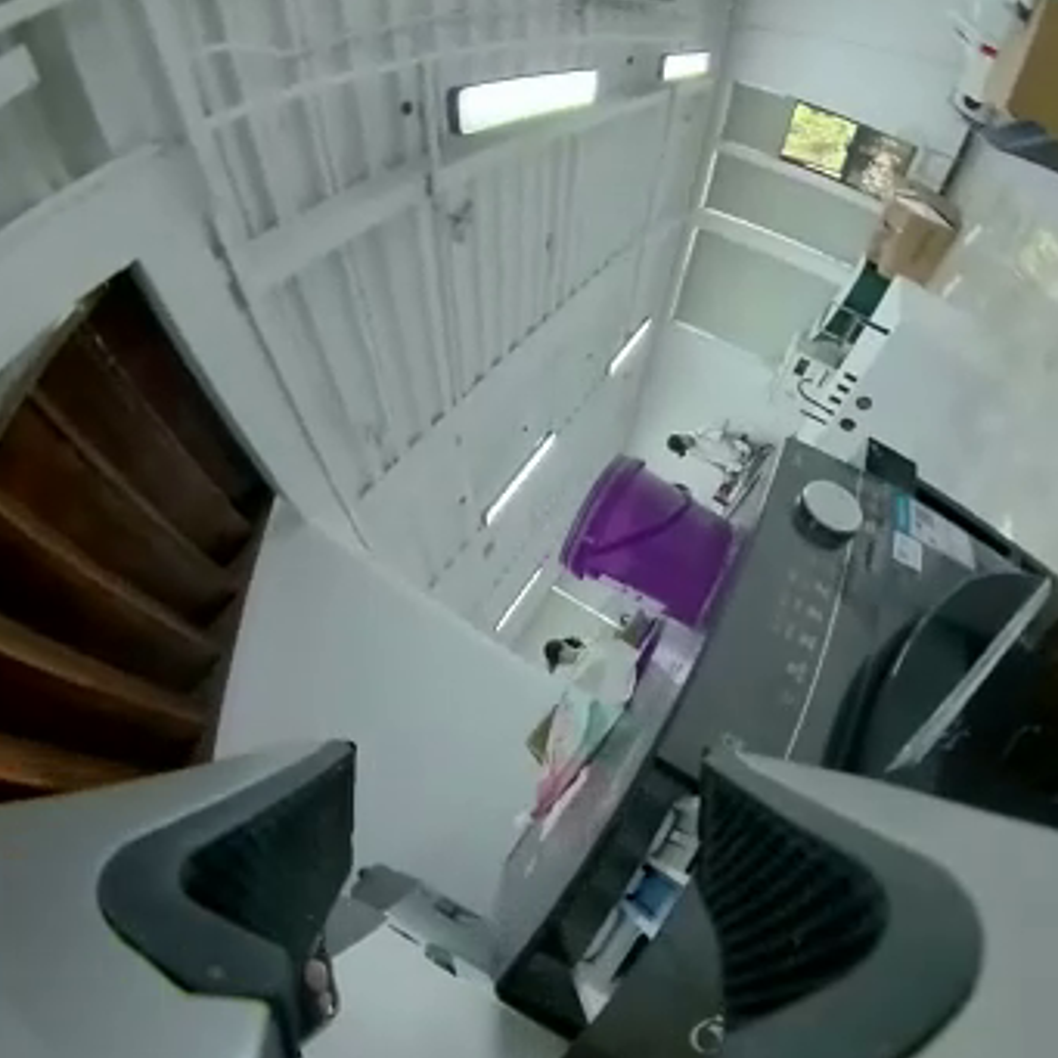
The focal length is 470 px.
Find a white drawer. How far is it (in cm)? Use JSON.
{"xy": [643, 876], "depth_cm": 27.2}
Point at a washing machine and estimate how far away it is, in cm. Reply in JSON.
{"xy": [836, 609], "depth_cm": 36.1}
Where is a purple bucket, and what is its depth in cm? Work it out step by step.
Location: (650, 541)
Endpoints: (630, 591), (676, 489)
Apparent span = sqrt((676 - 630)**2 + (591 - 489)**2) = 112 px
True span ~ 12.6 cm
Depth = focal length * true span / apparent span = 470 * 12.6 / 112 = 52.9 cm
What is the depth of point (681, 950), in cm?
24.3
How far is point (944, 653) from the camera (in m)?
0.304
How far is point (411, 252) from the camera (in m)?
2.130
